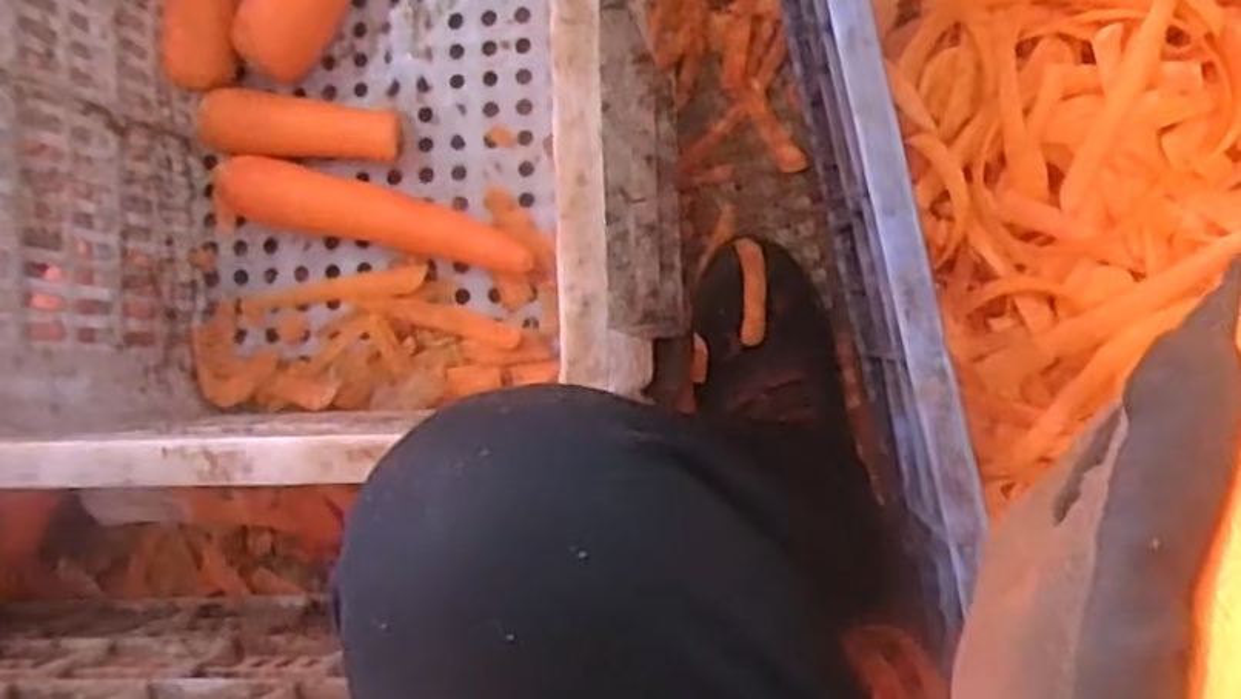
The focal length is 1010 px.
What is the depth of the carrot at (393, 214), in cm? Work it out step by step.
Edge pixels: (213, 180), (520, 243)
Real size ≈ 19.7 cm
Apparent size = √((520 - 213)² + (243 - 180)²) = 313 px
Distance from the camera = focal length · real size / apparent size = 1010 · 19.7 / 313 = 63.6 cm
